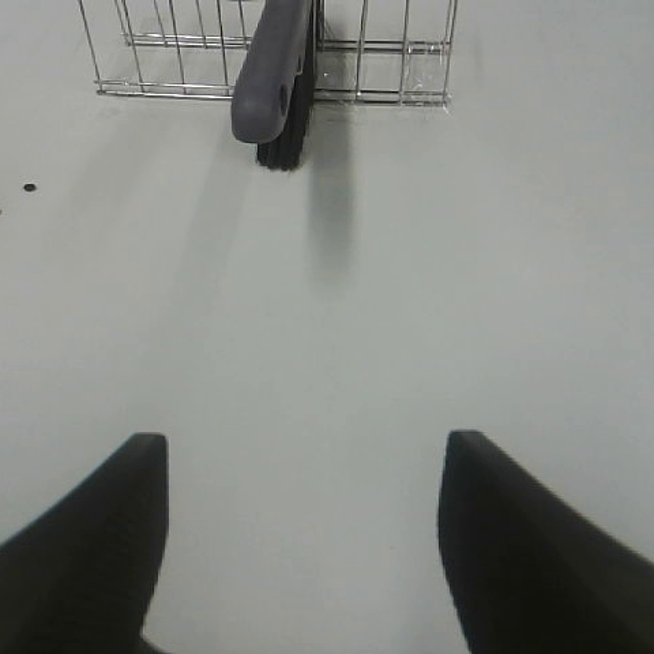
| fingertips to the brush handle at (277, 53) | 29.9 cm |
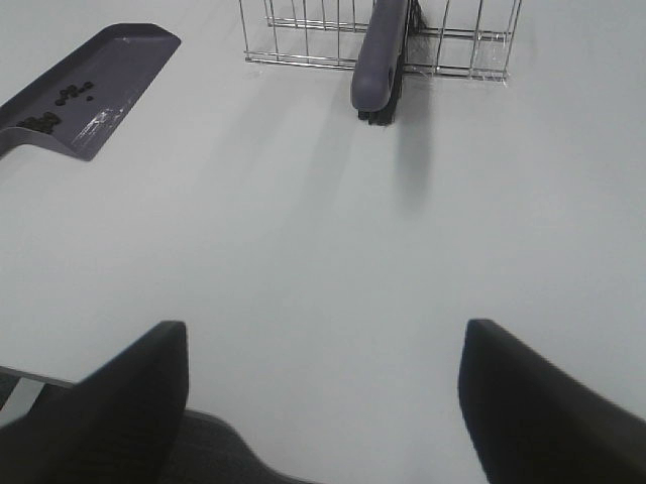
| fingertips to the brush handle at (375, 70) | 26.5 cm |
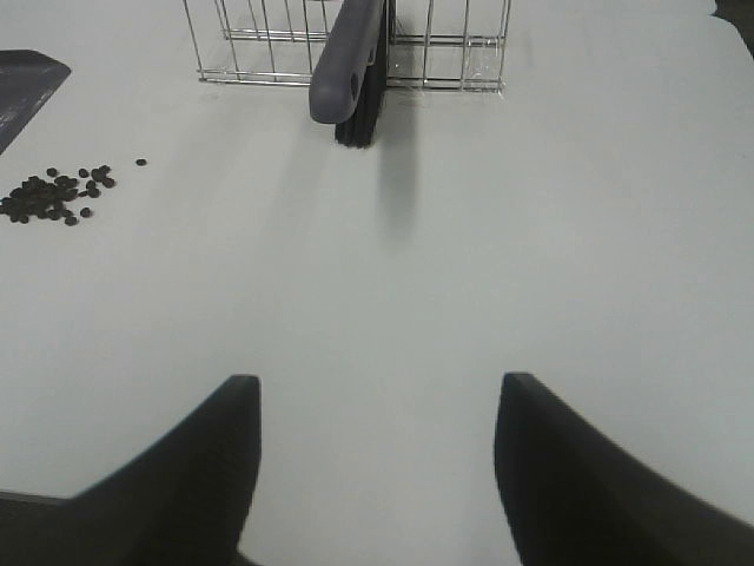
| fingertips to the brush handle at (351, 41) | 30.5 cm |
